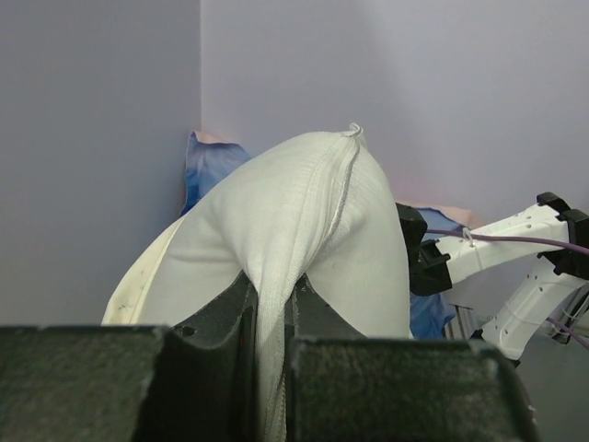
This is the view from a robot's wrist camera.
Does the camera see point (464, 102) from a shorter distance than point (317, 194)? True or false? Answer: false
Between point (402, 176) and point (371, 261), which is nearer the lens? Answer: point (371, 261)
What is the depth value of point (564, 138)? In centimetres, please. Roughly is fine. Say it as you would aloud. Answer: seventy-three centimetres
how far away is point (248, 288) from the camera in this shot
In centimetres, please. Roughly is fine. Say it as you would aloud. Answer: eleven centimetres
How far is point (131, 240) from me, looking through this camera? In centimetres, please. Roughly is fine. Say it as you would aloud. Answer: seventy-six centimetres
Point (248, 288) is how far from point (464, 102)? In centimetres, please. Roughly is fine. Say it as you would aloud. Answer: eighty centimetres
